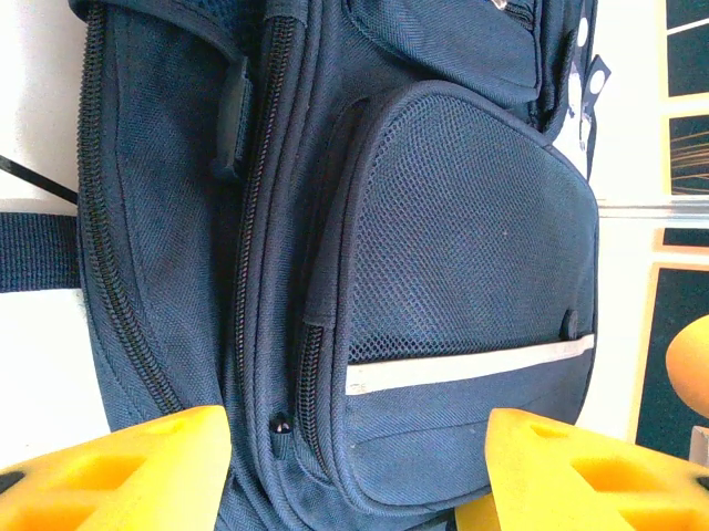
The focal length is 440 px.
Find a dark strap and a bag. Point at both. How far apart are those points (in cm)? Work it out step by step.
Dark strap: at (38, 242), depth ~ 13.7 cm
Bag: at (338, 224), depth ~ 12.9 cm
Difference across the image ~ 9.5 cm
Depth difference = 13.7 - 12.9 = 0.8 cm
Distance = sqrt(difference across the image**2 + depth difference**2) = sqrt(9.5**2 + 0.8**2) = 9.5 cm
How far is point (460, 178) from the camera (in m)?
0.16
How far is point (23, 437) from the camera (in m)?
0.14
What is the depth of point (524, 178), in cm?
19.4
